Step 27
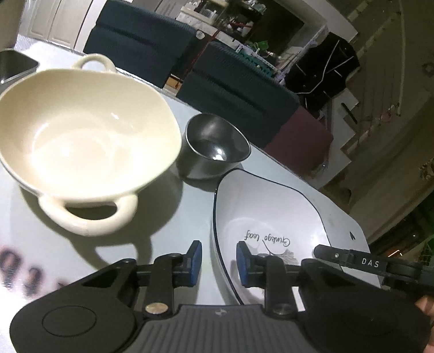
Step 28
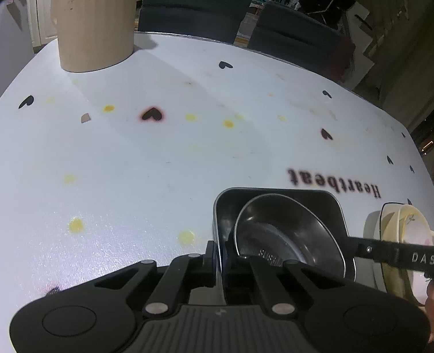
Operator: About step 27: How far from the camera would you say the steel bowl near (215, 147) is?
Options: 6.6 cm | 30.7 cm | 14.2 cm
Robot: 30.7 cm
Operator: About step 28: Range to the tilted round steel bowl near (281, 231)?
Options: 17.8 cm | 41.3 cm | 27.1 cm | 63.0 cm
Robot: 17.8 cm
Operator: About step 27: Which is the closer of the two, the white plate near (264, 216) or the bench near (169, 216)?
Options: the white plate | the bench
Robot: the bench
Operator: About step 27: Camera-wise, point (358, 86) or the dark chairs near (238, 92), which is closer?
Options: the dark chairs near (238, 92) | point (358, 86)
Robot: the dark chairs near (238, 92)
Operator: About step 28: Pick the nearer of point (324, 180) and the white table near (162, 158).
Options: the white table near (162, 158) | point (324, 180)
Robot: the white table near (162, 158)
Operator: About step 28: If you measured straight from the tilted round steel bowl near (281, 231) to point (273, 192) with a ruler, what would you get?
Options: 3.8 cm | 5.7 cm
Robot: 3.8 cm
